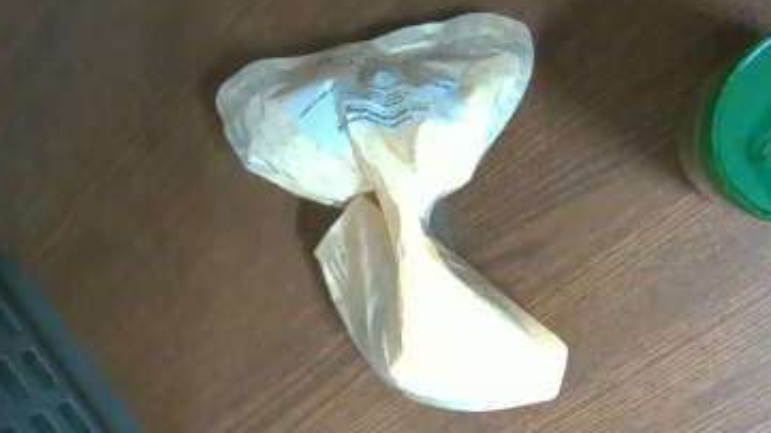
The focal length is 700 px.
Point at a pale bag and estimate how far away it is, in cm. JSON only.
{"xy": [366, 122], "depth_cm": 27.0}
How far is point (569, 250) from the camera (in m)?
0.327
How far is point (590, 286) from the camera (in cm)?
32.7
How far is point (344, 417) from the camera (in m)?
0.382
